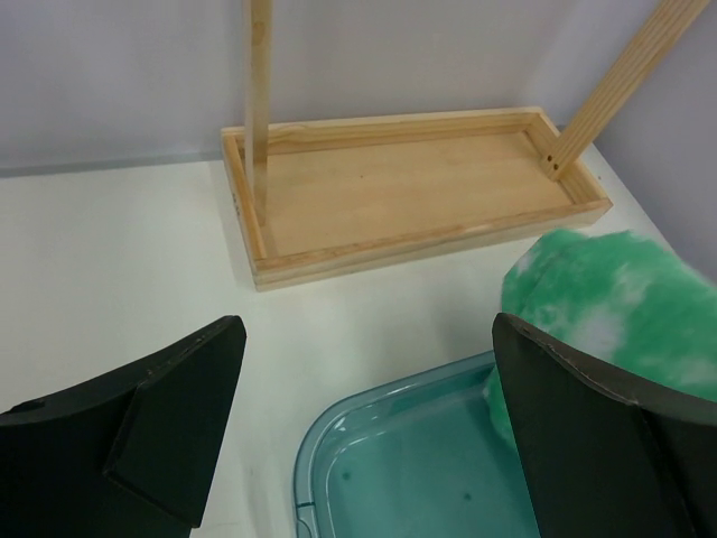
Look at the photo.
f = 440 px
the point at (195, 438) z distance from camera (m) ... 0.109
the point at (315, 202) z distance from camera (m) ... 0.628
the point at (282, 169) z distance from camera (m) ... 0.647
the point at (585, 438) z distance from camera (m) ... 0.086
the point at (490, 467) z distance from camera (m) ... 0.490
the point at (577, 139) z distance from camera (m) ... 0.703
